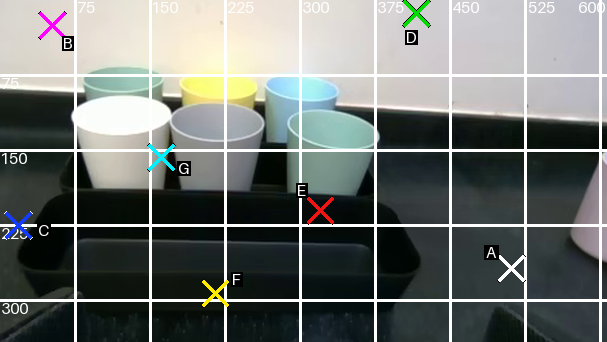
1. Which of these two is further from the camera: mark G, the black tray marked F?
I'd go with mark G.
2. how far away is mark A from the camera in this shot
I'd say 36.7 cm.
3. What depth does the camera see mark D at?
I'd say 48.6 cm.
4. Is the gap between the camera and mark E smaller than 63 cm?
Yes.
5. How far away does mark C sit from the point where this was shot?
Looks like 32.4 cm.
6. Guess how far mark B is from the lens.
I'd estimate 43.7 cm.
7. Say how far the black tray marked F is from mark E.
It comes to 11.4 cm.
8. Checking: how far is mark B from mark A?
Looks like 51.0 cm.
